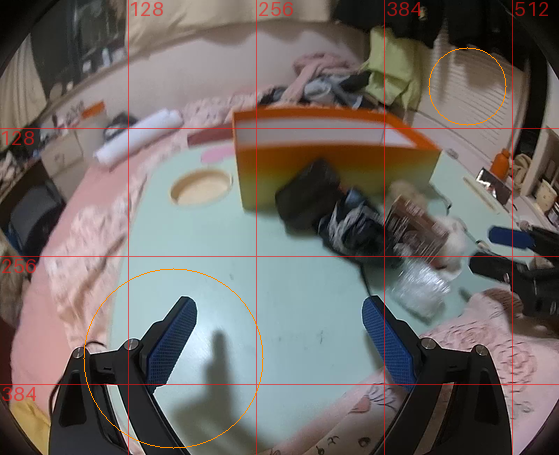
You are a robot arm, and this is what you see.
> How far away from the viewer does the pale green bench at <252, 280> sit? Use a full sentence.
The distance between the lens and the pale green bench at <252, 280> is 16cm.
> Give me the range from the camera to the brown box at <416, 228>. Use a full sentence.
The distance between the lens and the brown box at <416, 228> is 15cm.
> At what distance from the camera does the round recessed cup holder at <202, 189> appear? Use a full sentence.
The estimated depth of the round recessed cup holder at <202, 189> from the camera is 25cm.
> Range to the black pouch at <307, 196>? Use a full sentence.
The distance between the lens and the black pouch at <307, 196> is 16cm.
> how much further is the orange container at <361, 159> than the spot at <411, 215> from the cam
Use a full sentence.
The orange container at <361, 159> sits deeper in the scene than the spot at <411, 215>, by 3cm.
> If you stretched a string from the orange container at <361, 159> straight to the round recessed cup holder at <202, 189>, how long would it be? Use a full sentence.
A straight line from the orange container at <361, 159> to the round recessed cup holder at <202, 189> would be 19cm long.
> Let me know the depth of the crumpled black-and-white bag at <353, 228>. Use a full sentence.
Relative to the camera, the crumpled black-and-white bag at <353, 228> sits at a depth of 15cm.
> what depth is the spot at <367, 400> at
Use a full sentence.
From the viewpoint of this photo, the spot at <367, 400> is 10cm away.
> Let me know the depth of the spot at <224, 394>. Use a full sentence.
In this image, the depth of the spot at <224, 394> is roughly 10cm.
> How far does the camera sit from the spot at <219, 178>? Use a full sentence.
The range from the camera to the spot at <219, 178> is 26cm.
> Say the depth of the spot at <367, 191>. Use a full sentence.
Seen from the camera, the spot at <367, 191> lies at a depth of 22cm.
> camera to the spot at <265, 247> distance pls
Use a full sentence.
The camera sees the spot at <265, 247> at a depth of 18cm.
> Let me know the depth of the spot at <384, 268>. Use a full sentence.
The z-distance from the camera to the spot at <384, 268> is 16cm.
